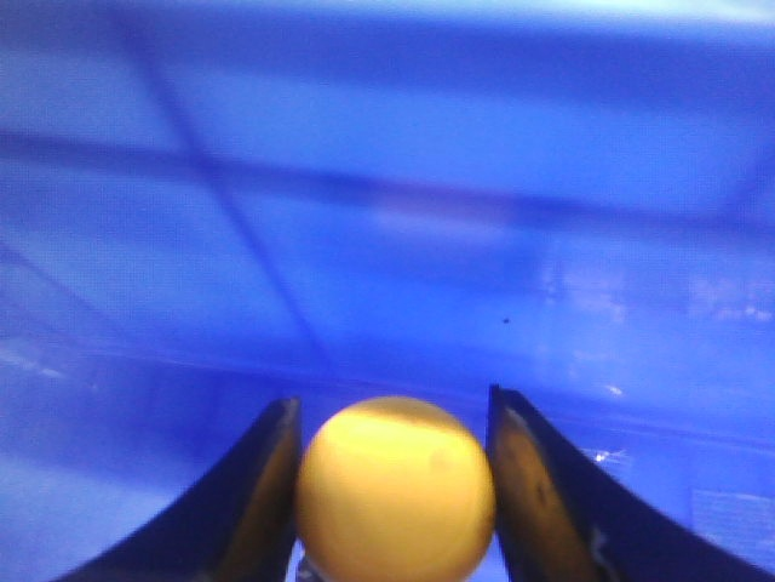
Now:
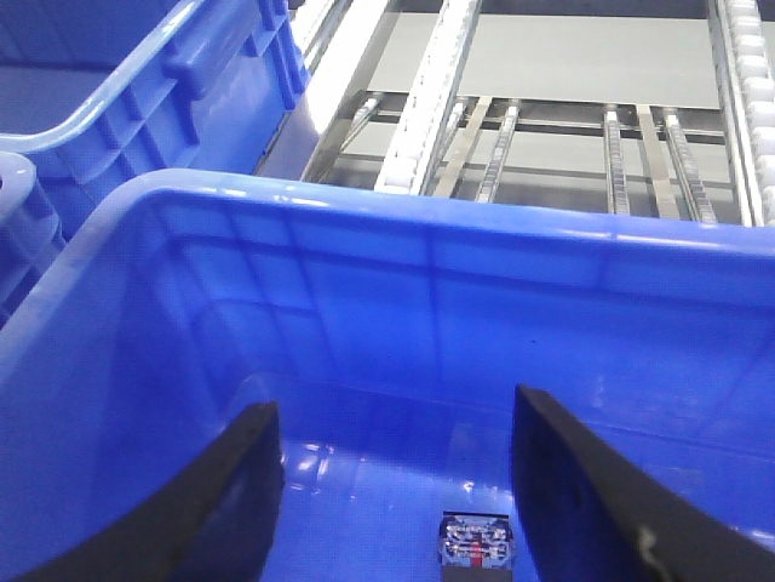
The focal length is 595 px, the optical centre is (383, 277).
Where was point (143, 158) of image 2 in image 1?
out of view
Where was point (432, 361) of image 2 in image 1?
[300, 337]
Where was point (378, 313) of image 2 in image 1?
[146, 260]
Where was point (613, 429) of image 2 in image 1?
[640, 429]
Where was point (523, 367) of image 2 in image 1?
[483, 355]
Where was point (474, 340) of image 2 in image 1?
[373, 312]
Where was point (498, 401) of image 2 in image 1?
[435, 388]
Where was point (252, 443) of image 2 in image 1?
on the gripper
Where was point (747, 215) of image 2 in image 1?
out of view
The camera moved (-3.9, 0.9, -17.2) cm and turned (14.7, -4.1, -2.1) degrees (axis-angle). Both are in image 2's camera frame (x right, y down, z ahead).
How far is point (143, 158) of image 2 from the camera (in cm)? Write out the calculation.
Match in image 1: out of view, so can't triangulate
Estimated depth: about 36.6 cm
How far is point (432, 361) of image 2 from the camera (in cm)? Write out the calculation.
Match in image 1: (300, 337)
Lens distortion: small
Corrected for the turn = (300, 337) rotated by (-14.7, 4.1, 2.1) degrees = (334, 495)
Parallax in y = 495 - 361 = 134 px
Pixels from centre = 495 - 277 = 218 px
Depth = (focal length * move down - pixels from centre * move ahead) / parallax = (595 * 0.9 - 218 * (-17.2)) / 134 = (535.5 - (-3749.6)) / 134 = 4285.1 / 134 = 32.0 cm
